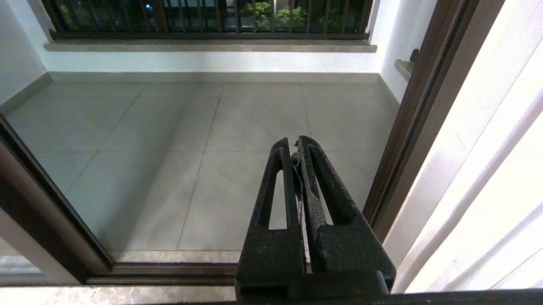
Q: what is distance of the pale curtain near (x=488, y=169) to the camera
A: approximately 38.7 cm
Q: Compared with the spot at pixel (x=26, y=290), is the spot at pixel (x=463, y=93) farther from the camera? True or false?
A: false
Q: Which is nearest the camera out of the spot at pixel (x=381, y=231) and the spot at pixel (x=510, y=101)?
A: the spot at pixel (x=510, y=101)
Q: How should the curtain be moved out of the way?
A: Gently gather the fabric and draw it aside without yanking it.
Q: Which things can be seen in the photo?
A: Gripper, brown door frame, curtain, floor tiles, dark railing, white walls, green foliage
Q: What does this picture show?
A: A black gripper points through an open, brown-framed doorway toward a tiled balcony with a barred opening at the far end.
